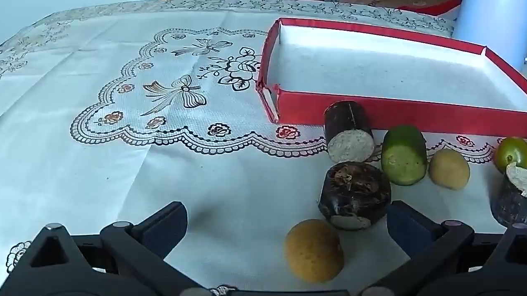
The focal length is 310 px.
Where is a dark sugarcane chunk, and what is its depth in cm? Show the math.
Location: (349, 132)
Endpoints: (325, 136), (370, 128)
Apparent size = √((370 - 325)² + (136 - 128)²) = 46 px
Real size ≈ 3.0 cm
Depth = focal length × real size / apparent size = 310 × 3.0 / 46 = 20.2 cm
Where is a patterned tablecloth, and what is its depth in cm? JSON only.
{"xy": [124, 144], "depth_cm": 20.9}
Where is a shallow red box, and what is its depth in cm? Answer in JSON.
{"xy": [415, 112], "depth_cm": 23.2}
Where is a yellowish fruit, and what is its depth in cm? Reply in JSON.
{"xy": [449, 168], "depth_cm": 18.7}
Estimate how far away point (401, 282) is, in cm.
6.5
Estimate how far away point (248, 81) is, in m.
0.298
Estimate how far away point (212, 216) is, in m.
0.166
